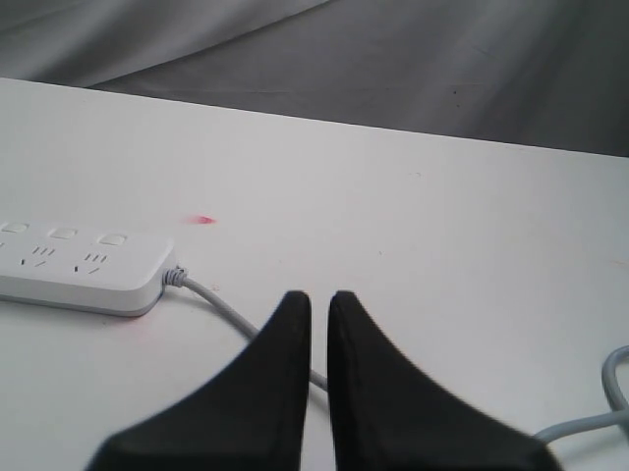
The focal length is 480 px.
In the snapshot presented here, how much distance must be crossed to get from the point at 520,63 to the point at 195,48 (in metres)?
0.770

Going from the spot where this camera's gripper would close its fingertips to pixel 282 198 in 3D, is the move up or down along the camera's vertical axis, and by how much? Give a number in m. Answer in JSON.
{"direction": "up", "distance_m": 0.052}

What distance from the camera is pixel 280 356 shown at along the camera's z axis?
0.274ft

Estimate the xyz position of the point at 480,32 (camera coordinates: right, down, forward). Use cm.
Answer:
(37.2, -40.9, 109.3)

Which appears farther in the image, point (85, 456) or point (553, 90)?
point (553, 90)

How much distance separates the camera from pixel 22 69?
128.6 cm

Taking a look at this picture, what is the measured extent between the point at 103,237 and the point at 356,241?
0.723 ft

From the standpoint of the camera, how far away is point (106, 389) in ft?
1.022

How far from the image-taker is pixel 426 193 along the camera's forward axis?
54.2 cm

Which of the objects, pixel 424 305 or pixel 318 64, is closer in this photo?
pixel 424 305

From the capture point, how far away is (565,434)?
0.305 m

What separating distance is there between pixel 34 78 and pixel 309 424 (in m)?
1.328

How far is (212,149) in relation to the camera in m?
0.605

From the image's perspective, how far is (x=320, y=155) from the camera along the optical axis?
60.6 cm

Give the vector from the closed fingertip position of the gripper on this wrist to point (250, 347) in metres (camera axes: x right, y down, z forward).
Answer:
(-0.013, -0.010, -0.032)

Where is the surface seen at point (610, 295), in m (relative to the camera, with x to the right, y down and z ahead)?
(0.253, 0.069, 0.418)

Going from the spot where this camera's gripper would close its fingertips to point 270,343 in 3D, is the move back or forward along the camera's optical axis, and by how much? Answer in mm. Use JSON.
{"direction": "back", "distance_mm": 32}

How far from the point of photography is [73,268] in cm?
36.0

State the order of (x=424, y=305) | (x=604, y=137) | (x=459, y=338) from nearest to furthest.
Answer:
(x=459, y=338)
(x=424, y=305)
(x=604, y=137)

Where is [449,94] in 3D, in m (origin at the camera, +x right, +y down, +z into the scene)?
(0.327, -0.292, 1.174)

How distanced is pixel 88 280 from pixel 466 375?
275mm

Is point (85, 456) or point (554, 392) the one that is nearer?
point (85, 456)

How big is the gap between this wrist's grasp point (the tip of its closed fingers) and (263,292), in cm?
27.8

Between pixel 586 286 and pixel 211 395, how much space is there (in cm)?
43.9

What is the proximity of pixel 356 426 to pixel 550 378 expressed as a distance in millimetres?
333

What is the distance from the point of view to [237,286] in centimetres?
39.8

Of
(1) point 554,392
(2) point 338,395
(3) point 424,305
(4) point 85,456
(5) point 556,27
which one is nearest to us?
(2) point 338,395
